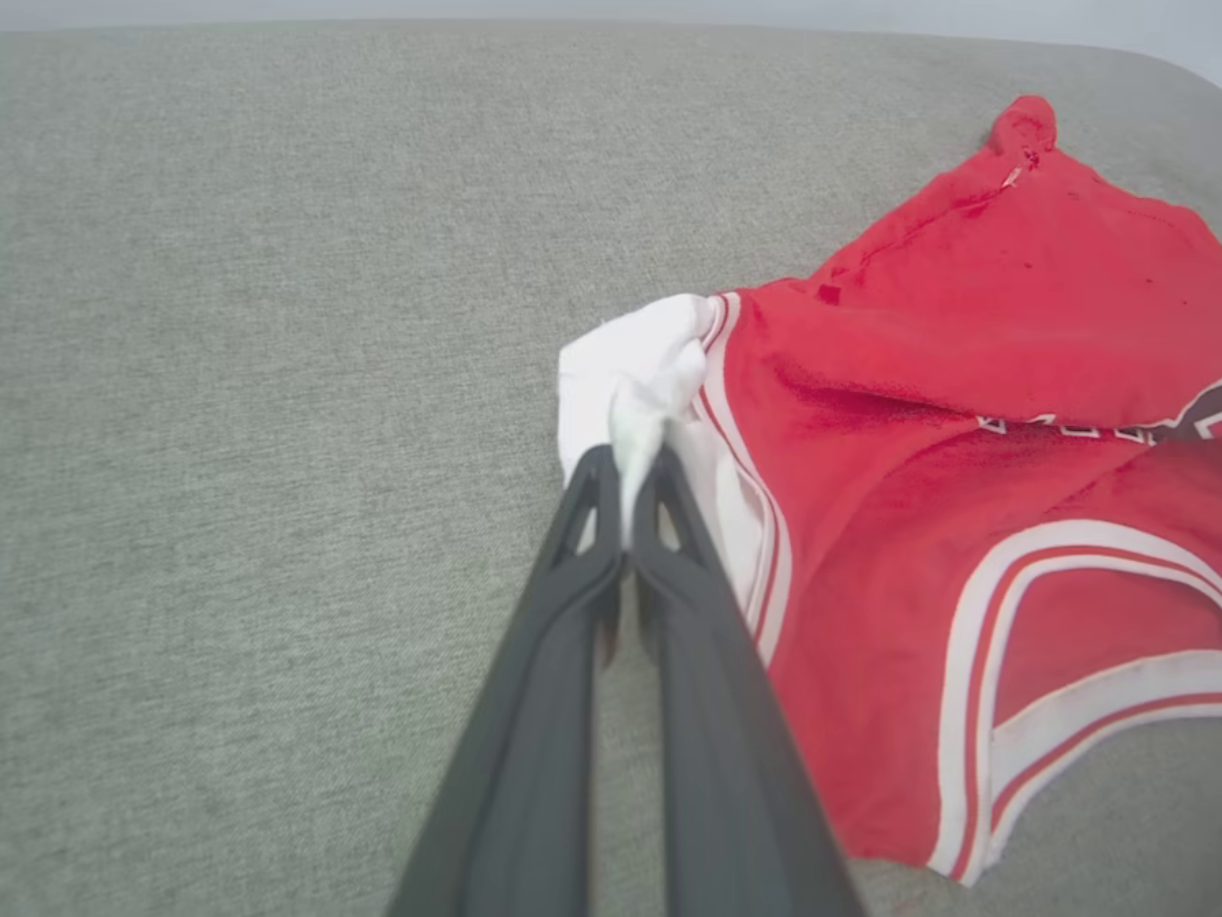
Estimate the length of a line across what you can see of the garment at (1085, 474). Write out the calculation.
Actual size: about 24.0 cm
Endpoints: (949, 172), (1194, 715)
Size in pixels = sqrt((1194 - 949)^2 + (715 - 172)^2) = 596 px
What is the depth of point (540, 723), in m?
0.062
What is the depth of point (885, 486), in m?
0.225
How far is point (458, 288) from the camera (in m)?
0.245
